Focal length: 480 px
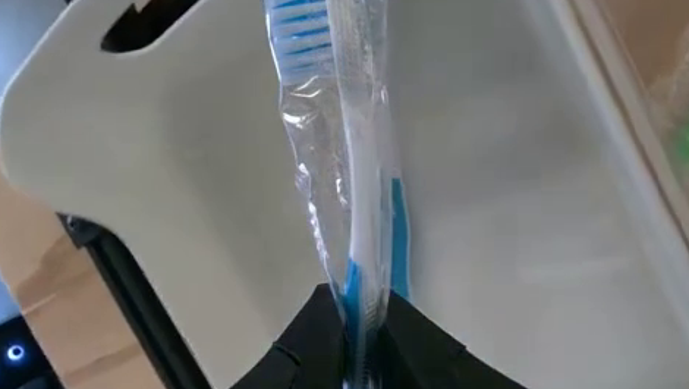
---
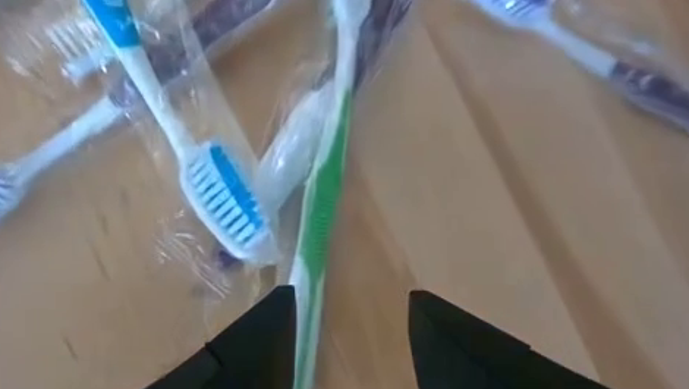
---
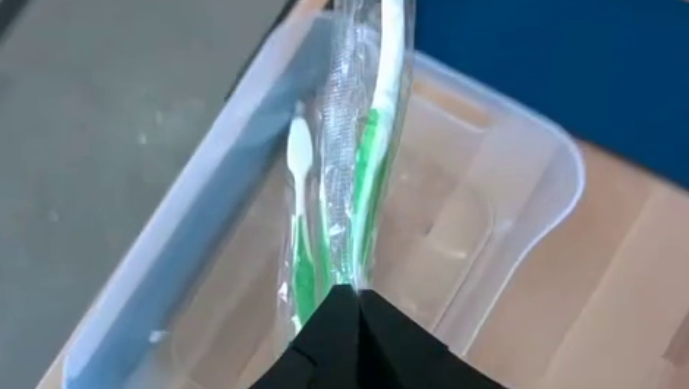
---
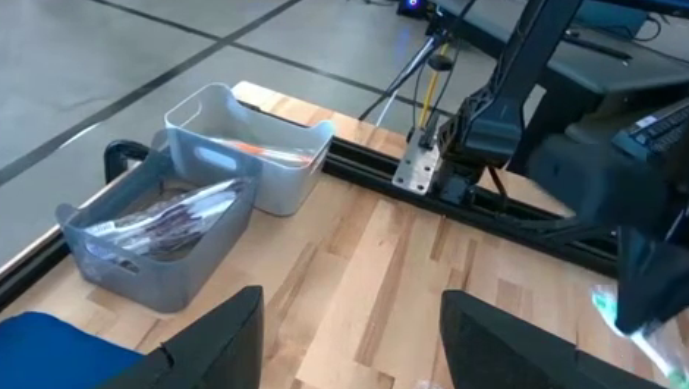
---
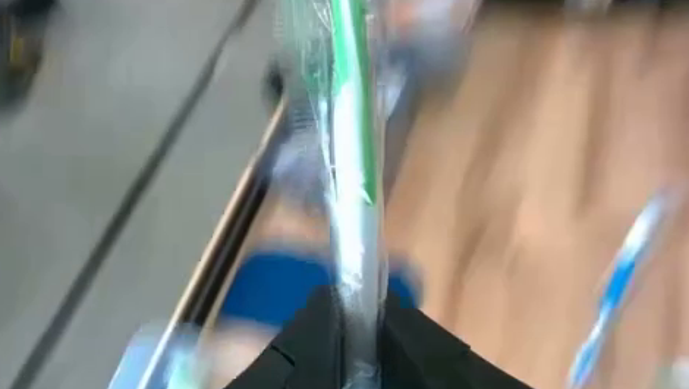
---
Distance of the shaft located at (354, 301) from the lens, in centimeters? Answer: 8.9 centimetres
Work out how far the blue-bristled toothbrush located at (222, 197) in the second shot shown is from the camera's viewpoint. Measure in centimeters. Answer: 13.3 centimetres
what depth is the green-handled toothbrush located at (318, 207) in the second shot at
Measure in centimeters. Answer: 14.6 centimetres
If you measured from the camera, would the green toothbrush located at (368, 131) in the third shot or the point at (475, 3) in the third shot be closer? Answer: the green toothbrush located at (368, 131) in the third shot
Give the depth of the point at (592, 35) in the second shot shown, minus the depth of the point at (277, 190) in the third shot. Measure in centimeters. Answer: -8.3 centimetres
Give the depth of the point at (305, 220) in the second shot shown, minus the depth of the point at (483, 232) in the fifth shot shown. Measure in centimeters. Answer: -32.3 centimetres
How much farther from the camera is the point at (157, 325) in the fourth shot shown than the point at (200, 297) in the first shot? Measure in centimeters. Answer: 28.2 centimetres
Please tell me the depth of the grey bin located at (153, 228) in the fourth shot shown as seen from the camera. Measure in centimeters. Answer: 48.5 centimetres
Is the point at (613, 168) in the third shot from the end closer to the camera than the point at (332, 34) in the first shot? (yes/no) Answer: no
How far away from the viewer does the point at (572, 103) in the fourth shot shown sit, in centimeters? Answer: 83.5 centimetres
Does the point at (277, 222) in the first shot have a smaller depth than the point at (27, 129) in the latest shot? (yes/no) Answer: yes
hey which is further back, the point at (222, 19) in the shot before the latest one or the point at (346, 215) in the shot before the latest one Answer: the point at (222, 19) in the shot before the latest one
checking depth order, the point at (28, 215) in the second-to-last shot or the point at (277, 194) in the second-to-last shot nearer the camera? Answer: the point at (277, 194) in the second-to-last shot
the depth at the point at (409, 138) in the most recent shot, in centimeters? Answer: 55.7 centimetres
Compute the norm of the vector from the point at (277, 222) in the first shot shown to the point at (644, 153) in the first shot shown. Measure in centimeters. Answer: 11.4 centimetres
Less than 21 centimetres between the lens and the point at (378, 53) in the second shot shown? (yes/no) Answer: yes
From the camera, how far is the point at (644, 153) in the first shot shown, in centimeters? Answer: 14.1 centimetres
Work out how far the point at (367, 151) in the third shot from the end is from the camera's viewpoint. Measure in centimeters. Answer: 12.7 centimetres
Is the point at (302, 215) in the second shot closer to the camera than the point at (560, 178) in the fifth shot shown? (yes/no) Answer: yes
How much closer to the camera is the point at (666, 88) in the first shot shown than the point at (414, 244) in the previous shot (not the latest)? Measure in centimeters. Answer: 47.2 centimetres
